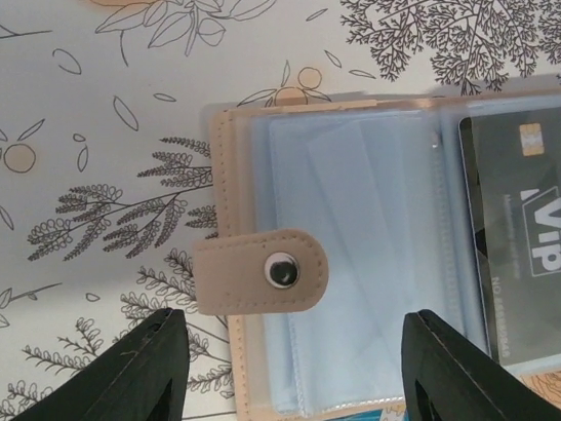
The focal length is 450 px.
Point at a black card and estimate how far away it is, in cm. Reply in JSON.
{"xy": [554, 310], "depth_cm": 15.3}
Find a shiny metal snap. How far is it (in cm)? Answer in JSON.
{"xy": [282, 267], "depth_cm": 11.6}
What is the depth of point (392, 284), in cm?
14.7
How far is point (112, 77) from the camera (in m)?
0.14
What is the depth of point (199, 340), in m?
0.14
